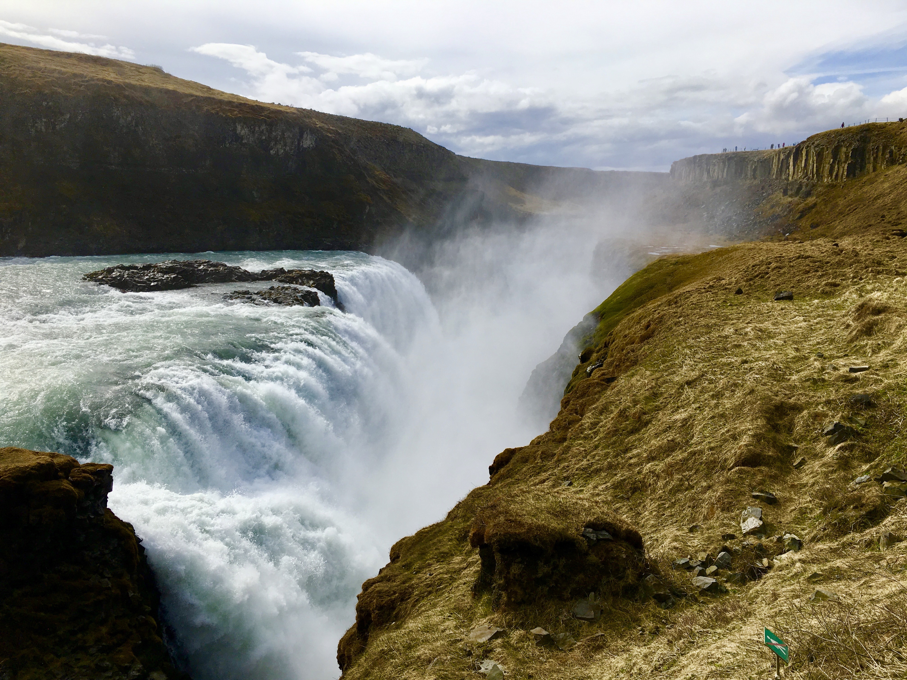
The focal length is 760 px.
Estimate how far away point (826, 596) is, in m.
9.235
